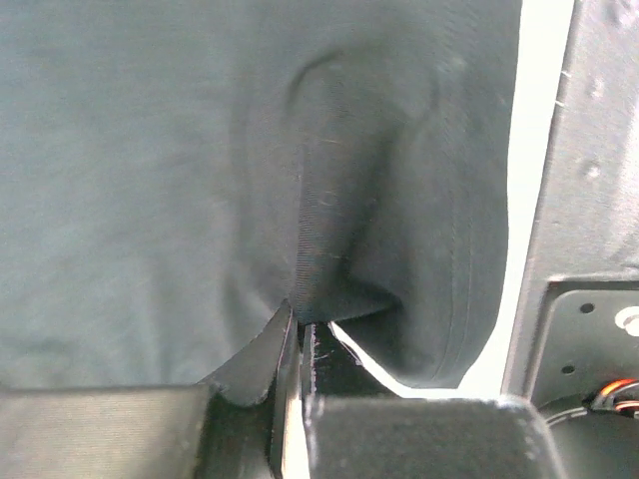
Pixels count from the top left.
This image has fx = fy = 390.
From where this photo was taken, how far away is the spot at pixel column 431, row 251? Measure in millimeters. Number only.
174
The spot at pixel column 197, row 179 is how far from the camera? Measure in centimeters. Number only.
19.5
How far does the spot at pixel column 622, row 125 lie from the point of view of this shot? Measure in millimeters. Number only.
145
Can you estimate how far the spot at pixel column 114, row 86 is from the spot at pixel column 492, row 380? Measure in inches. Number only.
9.9
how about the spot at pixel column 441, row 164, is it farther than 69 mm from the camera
Yes
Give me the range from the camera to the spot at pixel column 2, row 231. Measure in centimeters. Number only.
22.1
